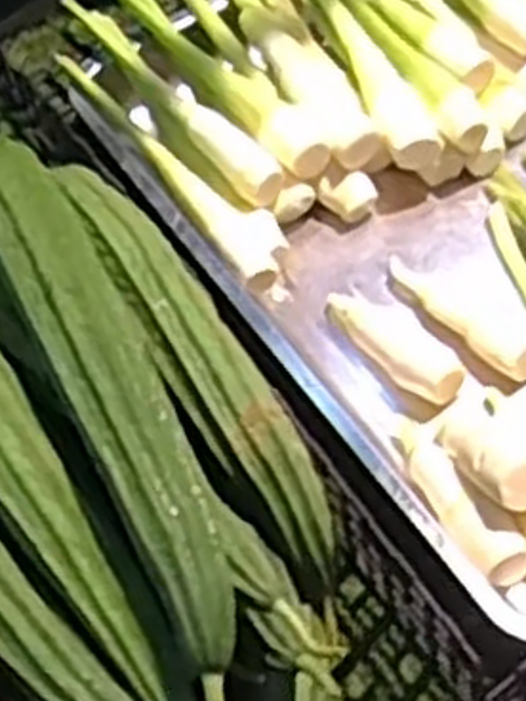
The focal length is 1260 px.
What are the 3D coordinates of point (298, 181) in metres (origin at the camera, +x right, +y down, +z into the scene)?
(0.026, -0.122, 0.909)

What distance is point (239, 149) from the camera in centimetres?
89.7

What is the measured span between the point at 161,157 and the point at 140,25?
0.450ft

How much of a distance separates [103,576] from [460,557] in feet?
0.720

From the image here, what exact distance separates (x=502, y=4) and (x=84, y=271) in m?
0.441

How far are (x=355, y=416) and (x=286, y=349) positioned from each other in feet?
0.214

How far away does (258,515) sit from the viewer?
72.5 centimetres

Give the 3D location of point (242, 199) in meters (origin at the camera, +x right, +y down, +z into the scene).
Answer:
(-0.013, -0.108, 0.897)

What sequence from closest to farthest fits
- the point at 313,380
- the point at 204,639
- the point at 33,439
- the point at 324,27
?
the point at 204,639 < the point at 33,439 < the point at 313,380 < the point at 324,27

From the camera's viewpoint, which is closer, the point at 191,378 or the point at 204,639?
the point at 204,639

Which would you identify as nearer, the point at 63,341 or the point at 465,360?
the point at 63,341

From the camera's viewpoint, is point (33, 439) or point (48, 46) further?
point (48, 46)

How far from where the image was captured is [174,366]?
73.4 cm

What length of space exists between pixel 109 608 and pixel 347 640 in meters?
0.205

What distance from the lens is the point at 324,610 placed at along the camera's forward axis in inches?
30.25

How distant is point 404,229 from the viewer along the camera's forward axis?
93.0 centimetres

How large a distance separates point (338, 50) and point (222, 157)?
0.472 feet

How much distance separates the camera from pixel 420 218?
3.070 feet

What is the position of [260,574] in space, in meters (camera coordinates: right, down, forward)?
(-0.001, 0.118, 0.664)

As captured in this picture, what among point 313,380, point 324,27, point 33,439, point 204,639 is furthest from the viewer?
point 324,27

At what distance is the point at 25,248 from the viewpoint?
2.288 ft

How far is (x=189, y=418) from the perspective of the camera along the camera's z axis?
2.395ft

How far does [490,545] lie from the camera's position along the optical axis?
759mm
